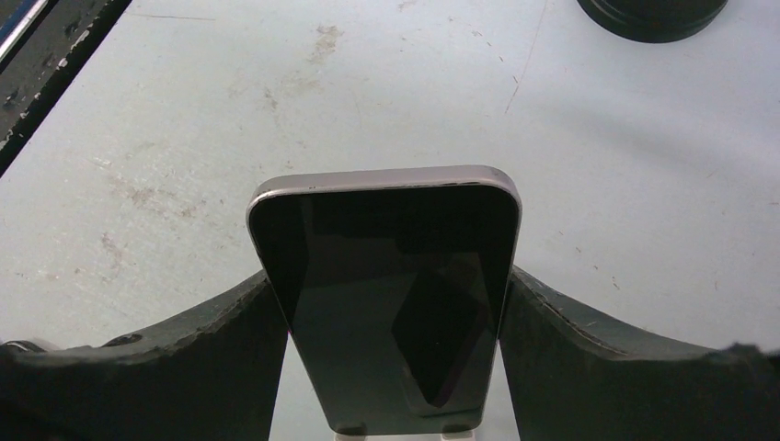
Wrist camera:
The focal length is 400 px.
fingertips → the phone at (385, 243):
0.05 metres.
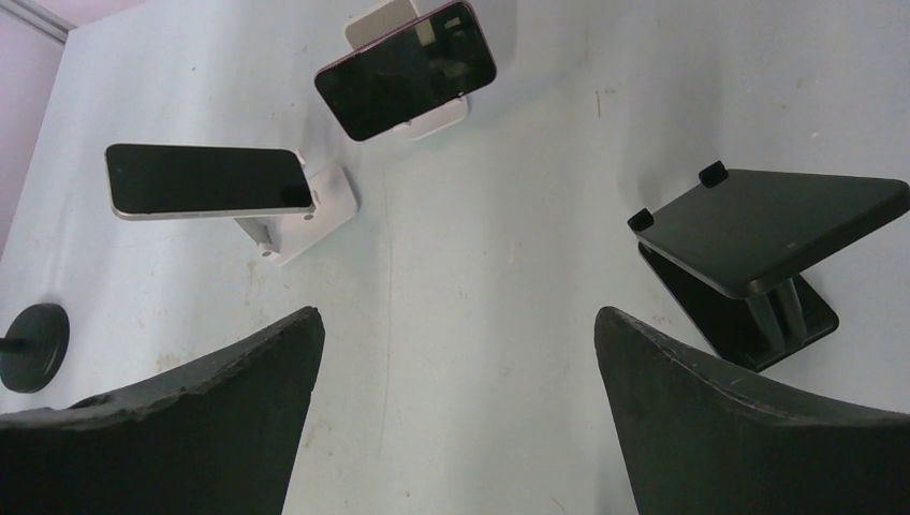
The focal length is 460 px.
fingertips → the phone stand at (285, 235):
0.36 metres.
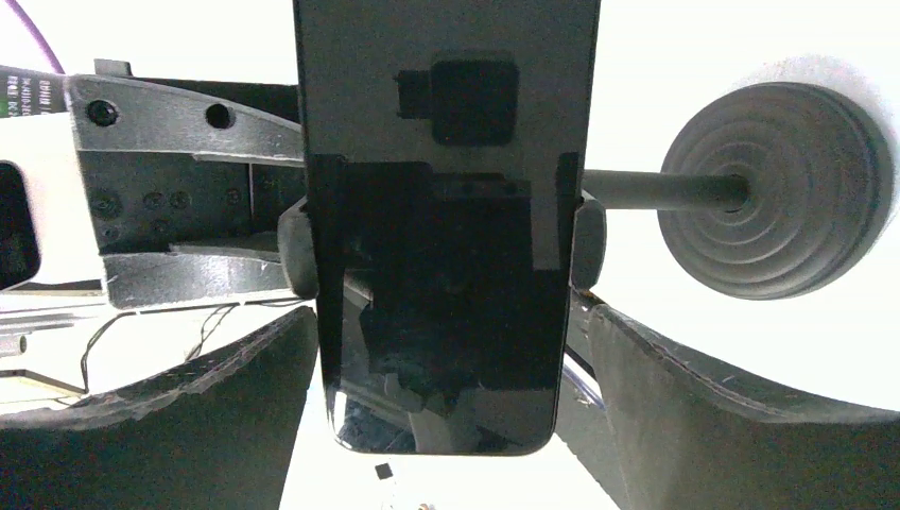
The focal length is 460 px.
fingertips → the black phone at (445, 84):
0.07 metres.
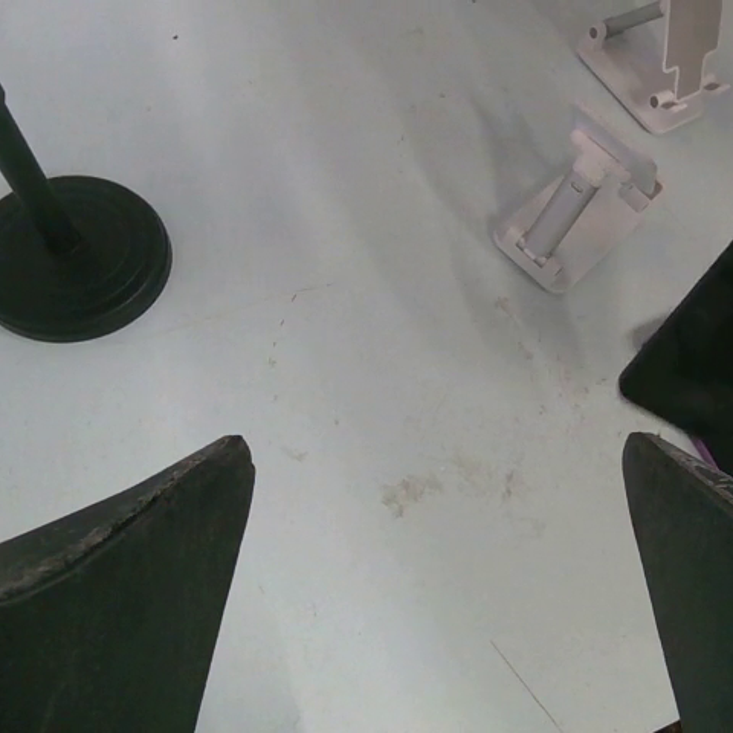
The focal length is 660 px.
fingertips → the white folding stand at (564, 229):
0.30 metres.
